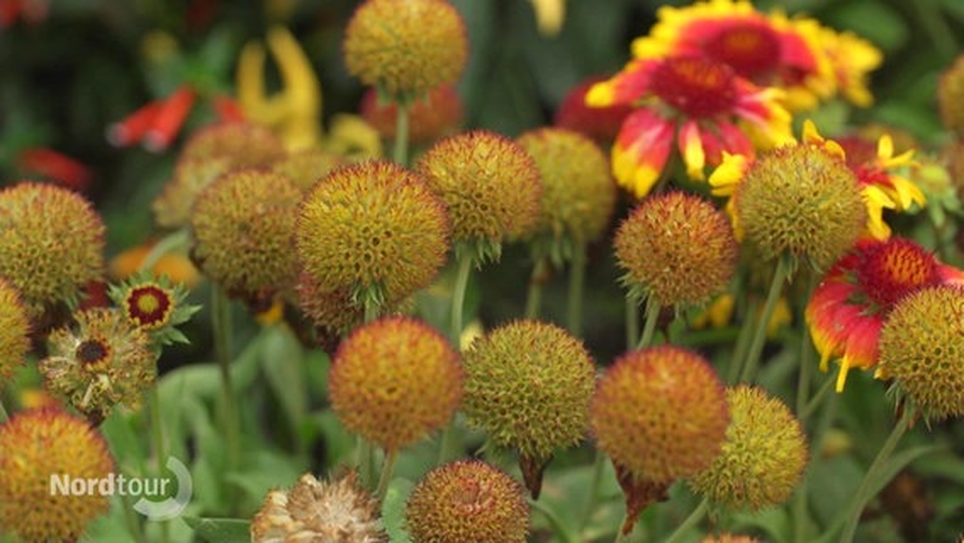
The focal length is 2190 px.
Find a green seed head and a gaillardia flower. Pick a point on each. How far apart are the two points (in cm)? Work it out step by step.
Green seed head: at (530, 387), depth ≈ 41.2 cm
Gaillardia flower: at (686, 116), depth ≈ 48.8 cm
Offset in the image plane ≈ 6.7 cm
Depth offset = 48.8 - 41.2 = 7.6 cm
Total distance = sqrt(offset in the image plane^2 + depth offset^2) = sqrt(6.7^2 + 7.6^2) = 10.1 cm
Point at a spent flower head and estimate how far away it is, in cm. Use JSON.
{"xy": [394, 382], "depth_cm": 37.2}
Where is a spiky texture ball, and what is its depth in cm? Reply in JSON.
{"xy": [372, 233], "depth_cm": 40.6}
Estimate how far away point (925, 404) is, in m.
0.416
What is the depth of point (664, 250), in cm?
42.5
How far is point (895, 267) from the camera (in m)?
0.438
